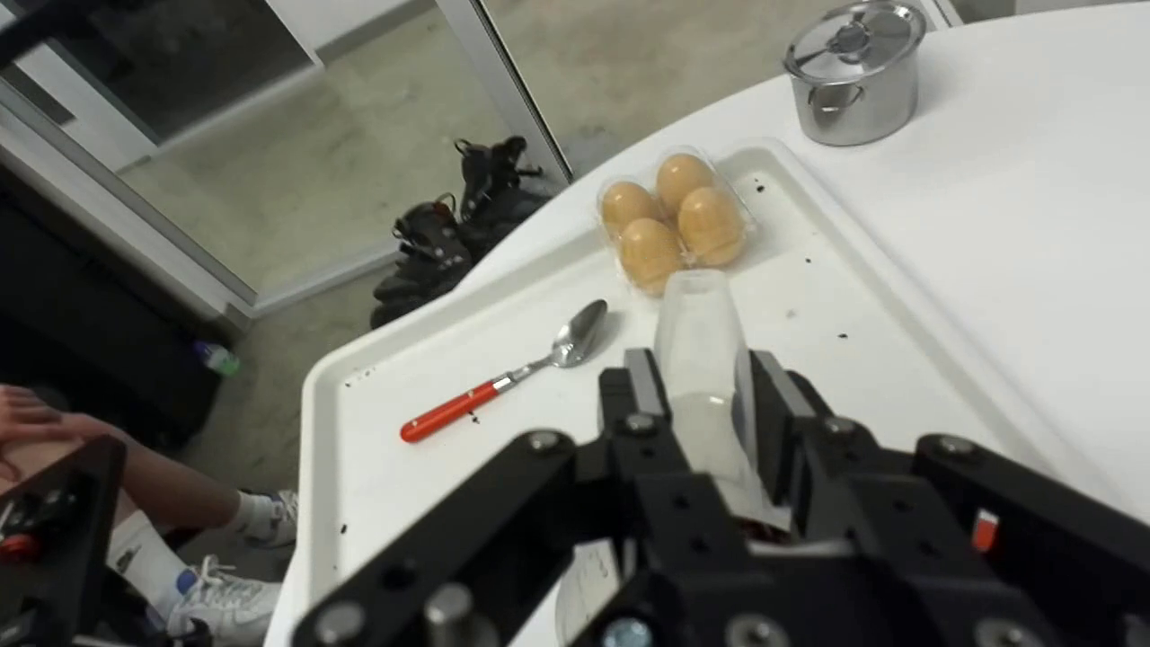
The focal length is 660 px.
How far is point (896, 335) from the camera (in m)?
0.405
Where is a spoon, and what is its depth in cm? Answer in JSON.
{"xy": [569, 353], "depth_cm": 49.9}
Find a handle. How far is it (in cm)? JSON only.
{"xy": [453, 410], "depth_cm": 50.8}
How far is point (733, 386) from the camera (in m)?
0.157
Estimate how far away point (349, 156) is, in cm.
271.1
